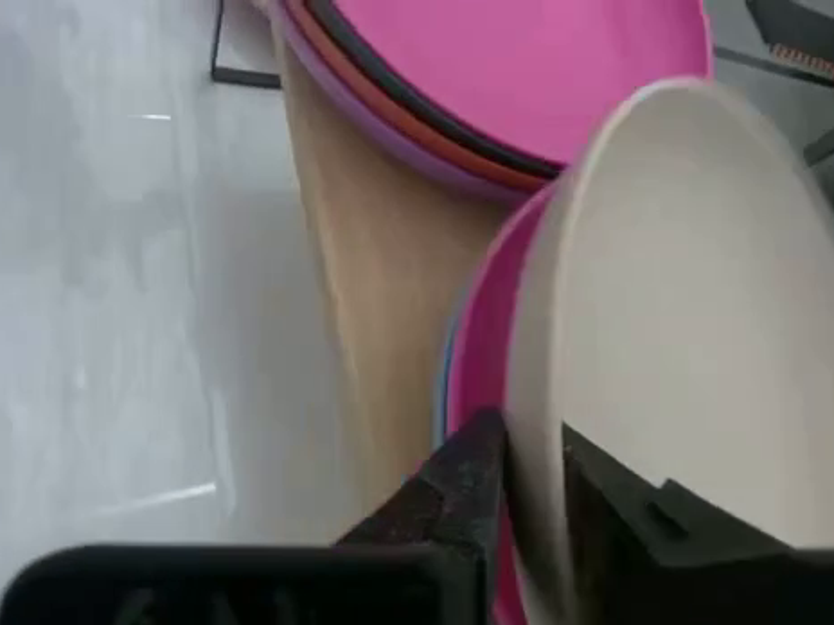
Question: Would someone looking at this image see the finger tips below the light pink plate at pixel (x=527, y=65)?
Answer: yes

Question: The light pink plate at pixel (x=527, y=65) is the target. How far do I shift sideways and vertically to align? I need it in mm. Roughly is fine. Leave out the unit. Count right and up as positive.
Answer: [14, 71]

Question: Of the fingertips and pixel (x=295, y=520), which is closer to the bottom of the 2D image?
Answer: pixel (x=295, y=520)

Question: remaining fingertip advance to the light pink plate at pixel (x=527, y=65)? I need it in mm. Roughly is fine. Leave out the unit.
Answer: 139

